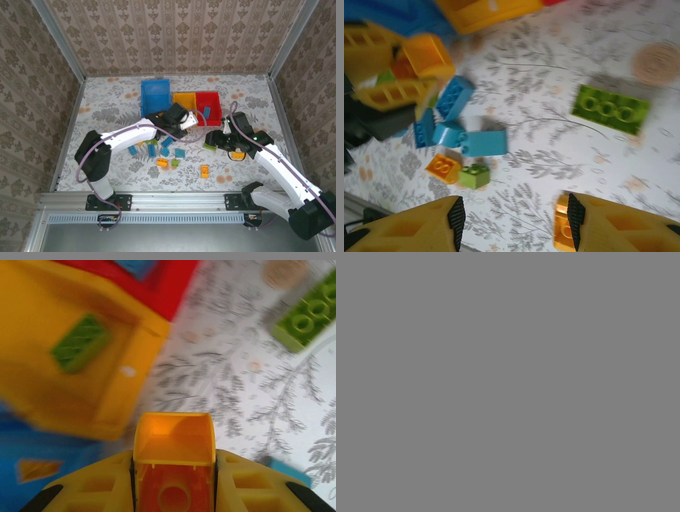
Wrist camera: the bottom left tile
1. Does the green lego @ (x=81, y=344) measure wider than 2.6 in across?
no
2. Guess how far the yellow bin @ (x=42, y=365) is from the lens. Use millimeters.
Depth: 245 mm.
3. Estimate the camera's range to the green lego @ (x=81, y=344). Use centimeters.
The depth is 21 cm.
